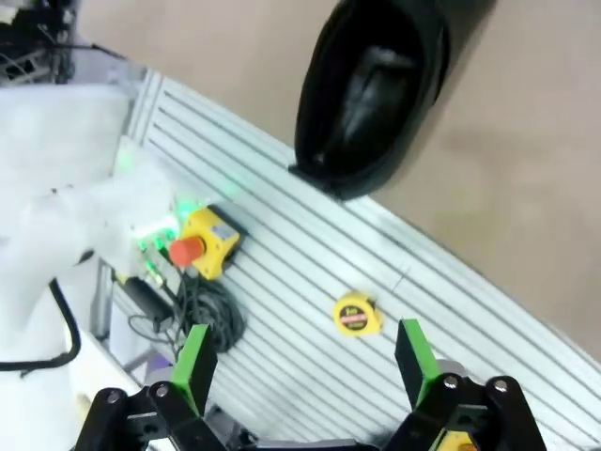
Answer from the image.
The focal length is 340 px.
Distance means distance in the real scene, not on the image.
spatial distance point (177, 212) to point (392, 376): 42.3 cm
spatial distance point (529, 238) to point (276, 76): 24.1 cm
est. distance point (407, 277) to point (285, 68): 28.4 cm
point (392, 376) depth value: 46.0 cm
